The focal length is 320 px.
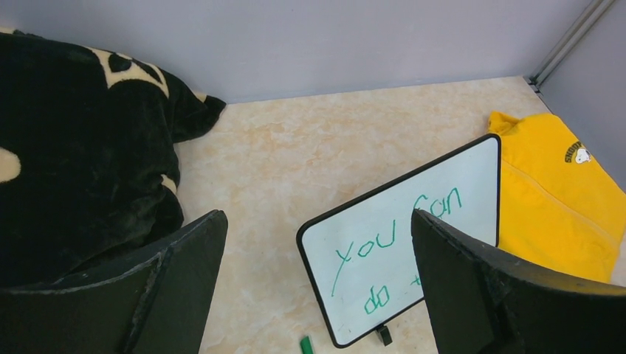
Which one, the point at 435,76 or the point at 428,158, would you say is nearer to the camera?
the point at 428,158

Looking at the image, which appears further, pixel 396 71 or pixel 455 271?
pixel 396 71

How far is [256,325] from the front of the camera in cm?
45.1

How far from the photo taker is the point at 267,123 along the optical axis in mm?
653

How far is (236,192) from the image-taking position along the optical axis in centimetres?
56.3

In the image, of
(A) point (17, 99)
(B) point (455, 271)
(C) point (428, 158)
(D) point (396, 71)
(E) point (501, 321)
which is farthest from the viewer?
(D) point (396, 71)

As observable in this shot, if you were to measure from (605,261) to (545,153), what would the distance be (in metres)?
0.202

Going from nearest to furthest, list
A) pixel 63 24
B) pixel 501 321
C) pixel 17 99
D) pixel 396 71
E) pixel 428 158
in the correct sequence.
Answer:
pixel 501 321 → pixel 17 99 → pixel 63 24 → pixel 428 158 → pixel 396 71

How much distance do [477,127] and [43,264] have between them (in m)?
0.753

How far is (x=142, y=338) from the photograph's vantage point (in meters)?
0.077

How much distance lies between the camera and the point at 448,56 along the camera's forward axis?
2.345 ft

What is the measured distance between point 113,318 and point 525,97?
91.5 centimetres

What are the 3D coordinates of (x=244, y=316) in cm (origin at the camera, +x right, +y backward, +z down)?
(-10.6, -45.6, 20.1)

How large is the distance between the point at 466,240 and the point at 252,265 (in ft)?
1.444

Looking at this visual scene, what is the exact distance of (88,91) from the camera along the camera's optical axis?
16.52 inches

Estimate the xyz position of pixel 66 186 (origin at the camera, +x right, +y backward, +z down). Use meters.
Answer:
(-0.275, -0.345, 0.011)

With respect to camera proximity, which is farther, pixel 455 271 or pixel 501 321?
pixel 455 271

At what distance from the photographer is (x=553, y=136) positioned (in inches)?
23.78

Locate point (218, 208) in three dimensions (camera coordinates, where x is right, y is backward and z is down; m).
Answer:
(-0.170, -0.544, 0.053)

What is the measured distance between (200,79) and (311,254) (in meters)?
0.443

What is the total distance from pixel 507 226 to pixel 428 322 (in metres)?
0.199

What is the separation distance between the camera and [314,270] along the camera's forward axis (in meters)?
0.359

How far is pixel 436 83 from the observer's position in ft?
2.506
